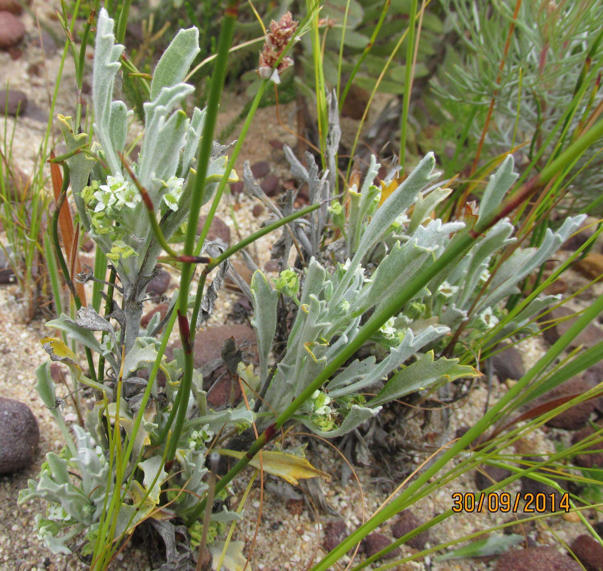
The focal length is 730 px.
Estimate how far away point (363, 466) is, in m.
0.386
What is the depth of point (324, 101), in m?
0.396
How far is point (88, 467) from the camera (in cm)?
30.4
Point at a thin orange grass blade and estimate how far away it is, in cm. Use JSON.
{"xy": [67, 229], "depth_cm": 33.4}
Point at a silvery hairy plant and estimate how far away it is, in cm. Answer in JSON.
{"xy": [315, 334], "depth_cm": 30.2}
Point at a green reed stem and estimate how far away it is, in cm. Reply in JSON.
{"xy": [61, 258], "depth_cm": 31.2}
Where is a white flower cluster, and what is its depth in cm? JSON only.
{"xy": [116, 194], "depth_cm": 27.2}
